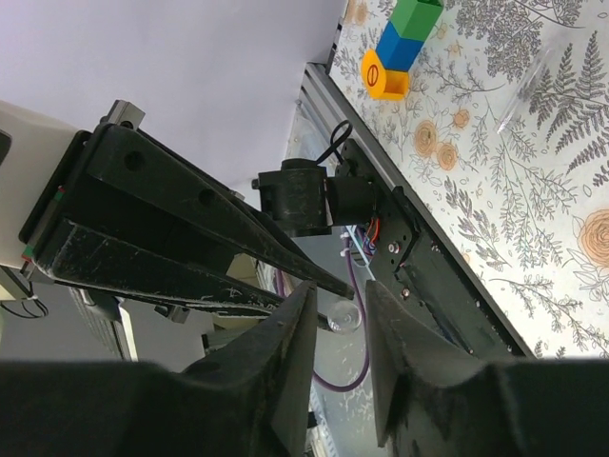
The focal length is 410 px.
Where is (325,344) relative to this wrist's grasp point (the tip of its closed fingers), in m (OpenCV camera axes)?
(0.025, 0.180, 0.559)

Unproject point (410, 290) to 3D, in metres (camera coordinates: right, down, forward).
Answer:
(0.123, 0.072, 0.464)

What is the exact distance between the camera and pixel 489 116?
34.7cm

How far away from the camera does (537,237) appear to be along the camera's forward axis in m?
0.31

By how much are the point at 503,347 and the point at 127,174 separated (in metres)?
0.33

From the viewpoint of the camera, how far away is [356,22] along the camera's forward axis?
0.55 m

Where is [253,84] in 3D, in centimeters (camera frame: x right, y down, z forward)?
(-8.3, -24.1, 70.0)

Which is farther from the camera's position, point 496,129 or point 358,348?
point 358,348

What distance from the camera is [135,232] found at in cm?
17.9

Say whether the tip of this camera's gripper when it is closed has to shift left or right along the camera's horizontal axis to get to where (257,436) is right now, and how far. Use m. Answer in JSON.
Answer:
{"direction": "left", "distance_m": 0.020}

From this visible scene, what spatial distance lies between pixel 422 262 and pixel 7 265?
370 mm

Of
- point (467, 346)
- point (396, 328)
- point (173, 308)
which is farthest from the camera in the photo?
point (467, 346)

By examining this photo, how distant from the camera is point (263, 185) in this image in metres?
0.46

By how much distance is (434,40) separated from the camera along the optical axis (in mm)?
406

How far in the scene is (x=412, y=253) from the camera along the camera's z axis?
0.46 metres

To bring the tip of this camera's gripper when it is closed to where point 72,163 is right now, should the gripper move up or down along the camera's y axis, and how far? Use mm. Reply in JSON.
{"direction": "up", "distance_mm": 46}

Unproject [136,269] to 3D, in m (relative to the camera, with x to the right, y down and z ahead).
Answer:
(-0.067, 0.017, 0.171)

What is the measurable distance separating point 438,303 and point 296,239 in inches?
15.57

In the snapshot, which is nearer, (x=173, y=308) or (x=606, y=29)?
(x=173, y=308)

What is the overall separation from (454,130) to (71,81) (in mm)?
531

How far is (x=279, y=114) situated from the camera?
29.94 inches

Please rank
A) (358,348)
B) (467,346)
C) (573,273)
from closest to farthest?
(573,273)
(467,346)
(358,348)

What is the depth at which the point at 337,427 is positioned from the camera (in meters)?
0.69

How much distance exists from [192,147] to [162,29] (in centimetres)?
20.7

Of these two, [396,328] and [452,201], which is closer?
[396,328]

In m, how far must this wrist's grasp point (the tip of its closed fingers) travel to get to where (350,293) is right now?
0.05

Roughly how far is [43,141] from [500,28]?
33.8cm
